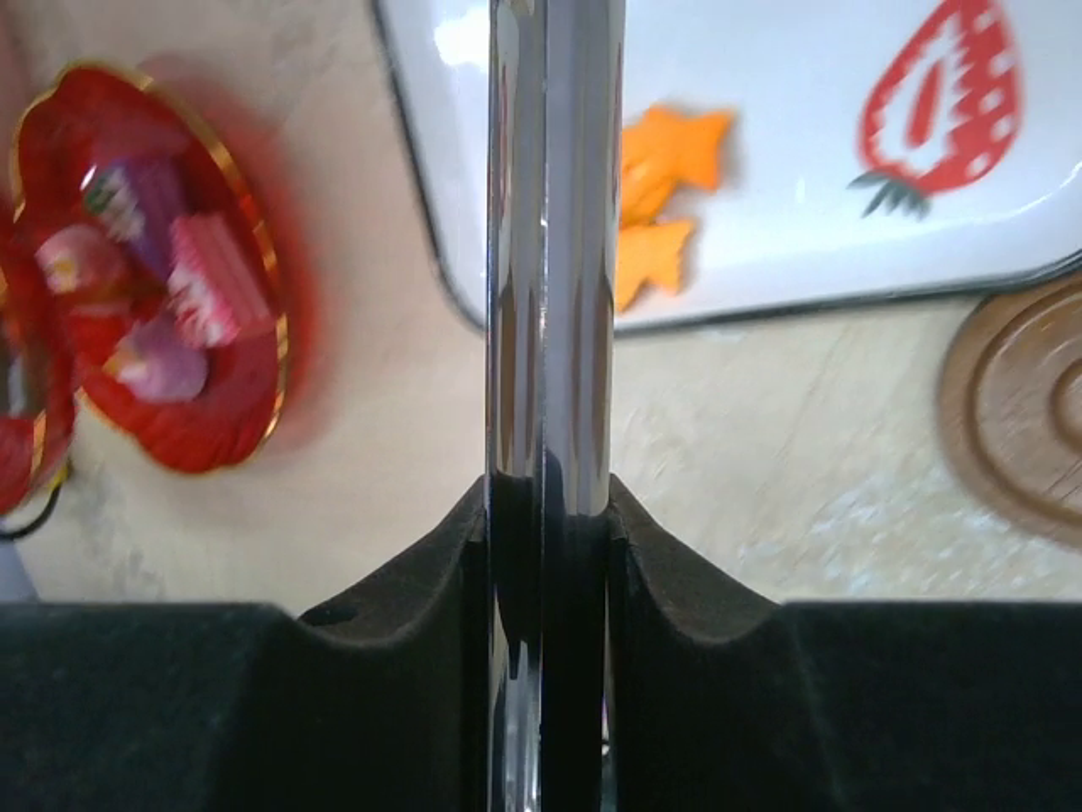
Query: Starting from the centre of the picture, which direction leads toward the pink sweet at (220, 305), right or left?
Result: left
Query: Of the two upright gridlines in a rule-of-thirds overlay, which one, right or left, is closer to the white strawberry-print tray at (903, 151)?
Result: right
